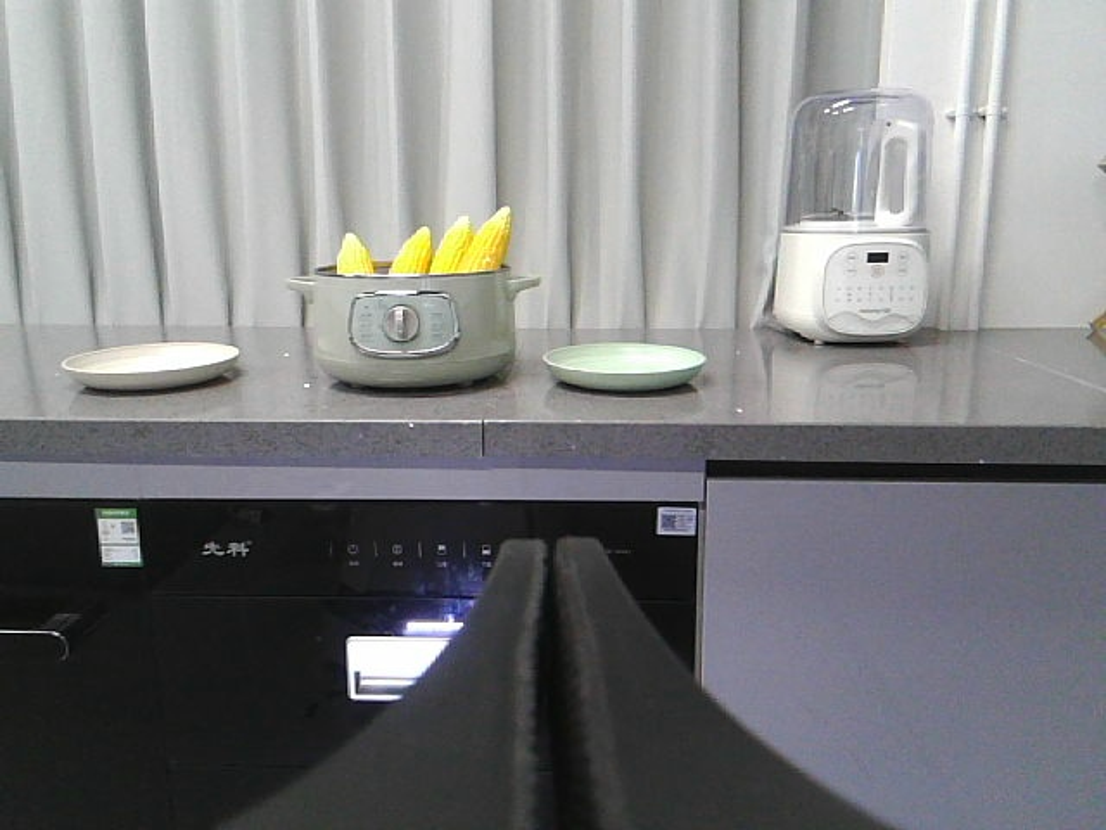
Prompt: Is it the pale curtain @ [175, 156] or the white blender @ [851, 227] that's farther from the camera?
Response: The pale curtain

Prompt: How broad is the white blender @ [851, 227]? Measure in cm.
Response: 22.6 centimetres

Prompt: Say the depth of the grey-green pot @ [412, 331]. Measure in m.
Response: 0.942 metres

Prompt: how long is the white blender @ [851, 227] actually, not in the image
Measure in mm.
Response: 371 millimetres

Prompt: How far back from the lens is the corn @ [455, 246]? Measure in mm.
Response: 1116 millimetres

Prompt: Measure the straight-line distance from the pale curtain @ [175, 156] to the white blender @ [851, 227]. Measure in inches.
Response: 43.9 inches

